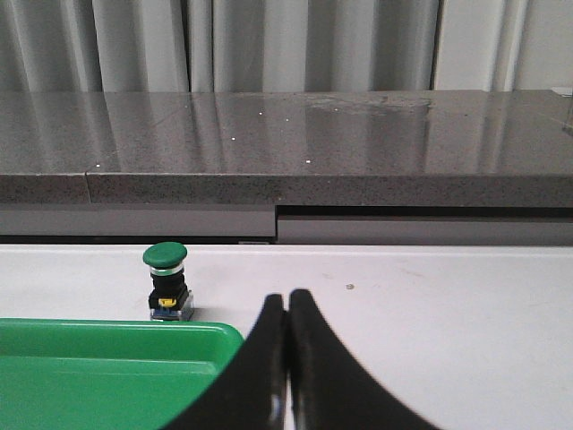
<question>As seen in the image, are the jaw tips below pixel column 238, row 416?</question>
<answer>no</answer>
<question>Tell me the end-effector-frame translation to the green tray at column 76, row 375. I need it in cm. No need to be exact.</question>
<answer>left: 17 cm, then down: 18 cm, then forward: 19 cm</answer>
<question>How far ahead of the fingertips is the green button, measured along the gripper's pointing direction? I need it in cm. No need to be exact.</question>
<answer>25 cm</answer>
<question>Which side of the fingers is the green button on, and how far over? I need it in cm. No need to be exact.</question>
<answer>left: 11 cm</answer>
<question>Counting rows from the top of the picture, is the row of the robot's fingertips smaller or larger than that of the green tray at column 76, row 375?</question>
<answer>smaller</answer>
